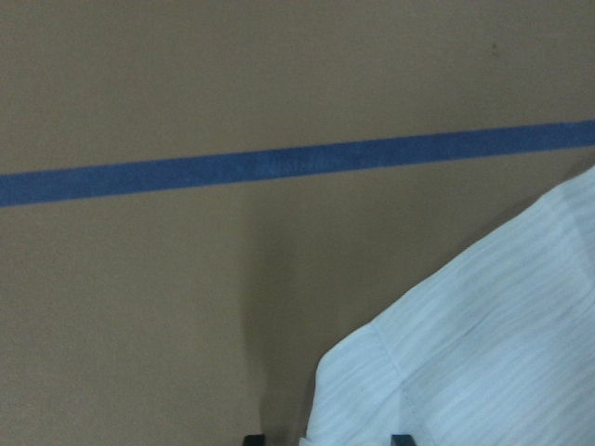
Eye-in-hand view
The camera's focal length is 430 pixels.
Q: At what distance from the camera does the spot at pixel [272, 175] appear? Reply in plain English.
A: From the lens, the spot at pixel [272, 175] is about 14.9 centimeters away.
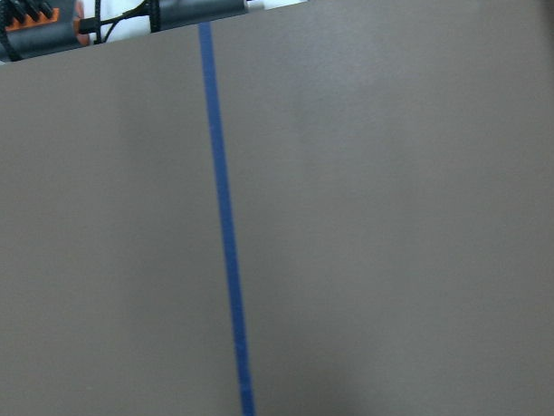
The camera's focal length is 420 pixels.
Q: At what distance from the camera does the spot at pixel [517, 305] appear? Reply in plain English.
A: From the lens, the spot at pixel [517, 305] is about 30.0 centimeters away.
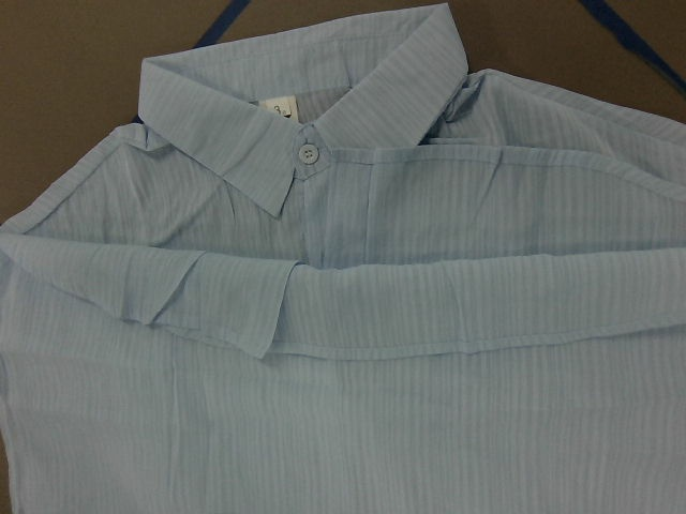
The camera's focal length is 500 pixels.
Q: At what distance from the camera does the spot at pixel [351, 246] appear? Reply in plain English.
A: From the lens, the spot at pixel [351, 246] is about 32.3 centimeters away.
